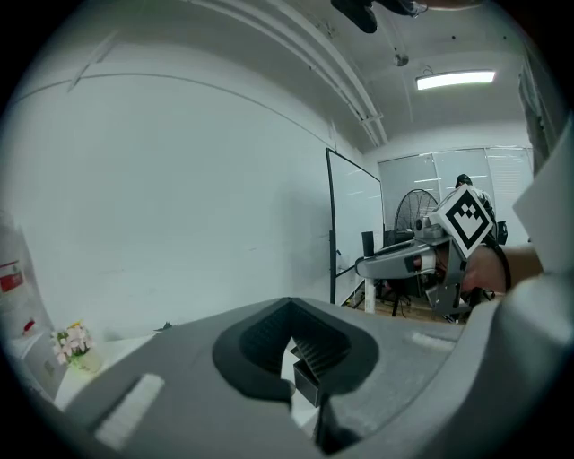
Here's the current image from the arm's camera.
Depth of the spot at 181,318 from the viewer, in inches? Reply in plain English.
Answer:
Relative to the camera, the spot at 181,318 sits at a depth of 18.9 in.
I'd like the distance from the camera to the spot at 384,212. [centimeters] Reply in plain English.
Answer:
The spot at 384,212 appears at a camera distance of 220.9 cm.
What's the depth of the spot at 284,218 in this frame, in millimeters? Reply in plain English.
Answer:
From the viewpoint of this photo, the spot at 284,218 is 937 mm away.
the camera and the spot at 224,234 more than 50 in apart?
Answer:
No
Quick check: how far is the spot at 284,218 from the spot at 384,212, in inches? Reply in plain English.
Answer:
The spot at 284,218 and the spot at 384,212 sit about 87.9 in from each other.
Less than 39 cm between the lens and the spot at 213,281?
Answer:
No
